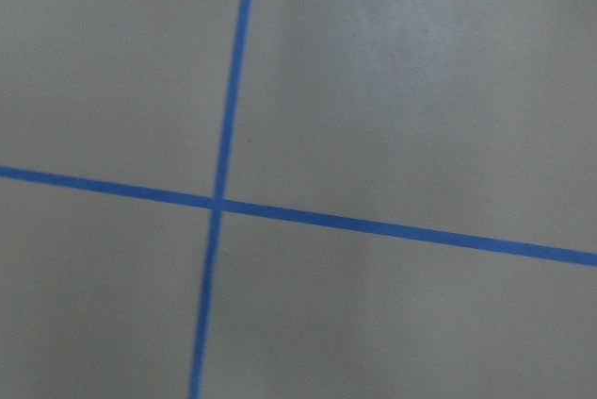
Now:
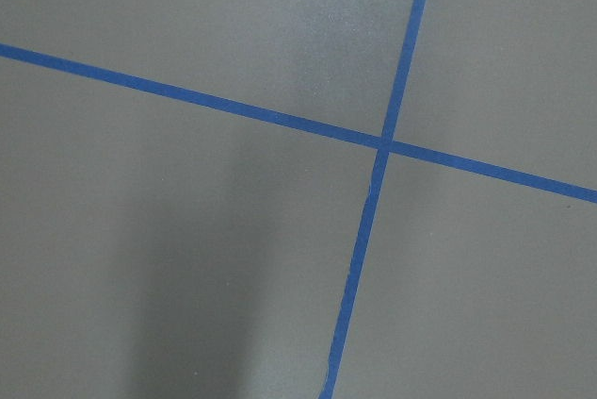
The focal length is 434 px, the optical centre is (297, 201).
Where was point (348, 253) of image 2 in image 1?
out of view
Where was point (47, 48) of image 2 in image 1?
[347, 210]
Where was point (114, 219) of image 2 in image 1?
[437, 376]
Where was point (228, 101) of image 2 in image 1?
[539, 244]
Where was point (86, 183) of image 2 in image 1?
[404, 342]
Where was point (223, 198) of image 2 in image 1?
[547, 346]
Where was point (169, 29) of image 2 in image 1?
[466, 176]
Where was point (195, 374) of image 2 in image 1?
out of view
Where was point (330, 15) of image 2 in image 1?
out of view
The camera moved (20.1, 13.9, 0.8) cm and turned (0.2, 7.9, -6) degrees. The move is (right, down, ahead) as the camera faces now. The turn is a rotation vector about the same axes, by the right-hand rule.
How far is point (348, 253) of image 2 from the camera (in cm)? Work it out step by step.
Same point in image 1: out of view, so can't triangulate
Depth ≈ 36.9 cm
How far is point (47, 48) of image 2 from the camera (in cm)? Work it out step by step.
Same point in image 1: (347, 210)
Lens distortion: small
With the camera's turn undone = (347, 210) rotated by (-0.2, -7.9, 6) degrees = (286, 213)
Disparity in x = 286 − 47 = 239 px
Pixels from centre = 286 − 297 = -11 px
Depth = (focal length × move right − pixels from centre × move ahead) / disparity = (434 × 20.1 − (-11) × 0.8) / 239 = (8723.4 − (-8.8)) / 239 = 8732.2 / 239 = 36.5 cm
